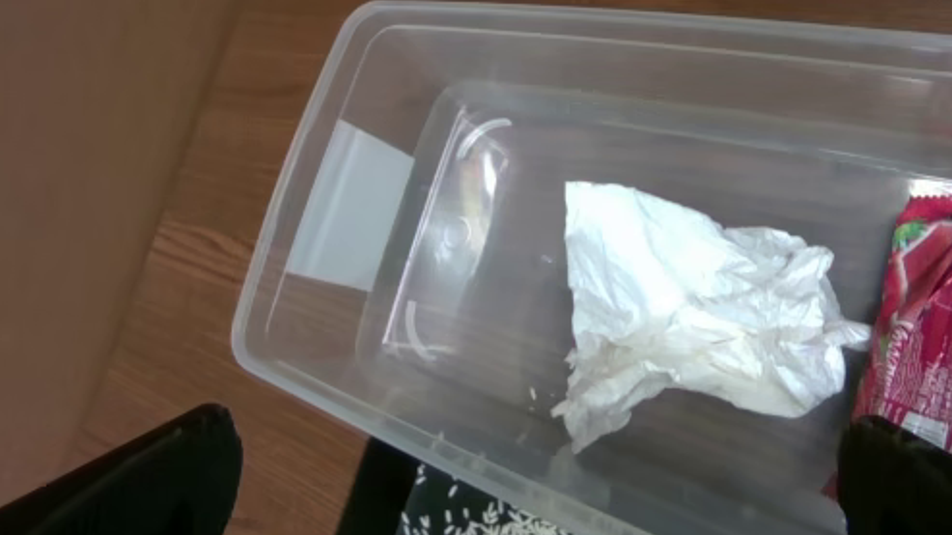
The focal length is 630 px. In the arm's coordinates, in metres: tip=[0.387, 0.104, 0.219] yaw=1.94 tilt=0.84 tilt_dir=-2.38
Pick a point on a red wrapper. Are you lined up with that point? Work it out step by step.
Red wrapper: at (951, 228)
Where the gripper would land, going straight down: (728, 423)
Error right in the image ≈ 0.098 m
Error up in the image ≈ 0.076 m
Image right, in the arm's axes = (cos(yaw), sin(yaw)) = (cos(1.94), sin(1.94)) = (-0.361, 0.933)
Image up, in the arm's axes = (-sin(yaw), cos(yaw)) = (-0.933, -0.361)
Move = error right × image right + error up × image up = 0.098 × (-0.361, 0.933) + 0.076 × (-0.933, -0.361) = (-0.106, 0.064) m
Goal = tip + move = (0.387, 0.104) + (-0.106, 0.064) = (0.281, 0.168) m
Distance to move = √((-0.106)² + 0.064²) = 0.124 m
Lined up (within 0.02 m)? 0.124 ≥ 0.02, so no
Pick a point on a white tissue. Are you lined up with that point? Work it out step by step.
White tissue: at (705, 315)
Where the gripper would land, going straight down: (728, 423)
Error right in the image ≈ -0.001 m
Error up in the image ≈ 0.044 m
Image right, in the arm's axes = (cos(yaw), sin(yaw)) = (cos(1.94), sin(1.94)) = (-0.361, 0.933)
Image up, in the arm's axes = (-sin(yaw), cos(yaw)) = (-0.933, -0.361)
Move = error right × image right + error up × image up = -0.001 × (-0.361, 0.933) + 0.044 × (-0.933, -0.361) = (-0.041, -0.017) m
Goal = tip + move = (0.387, 0.104) + (-0.041, -0.017) = (0.346, 0.087) m
Distance to move = √((-0.041)² + (-0.017)²) = 0.044 m
Lined up (within 0.02 m)? 0.044 ≥ 0.02, so no
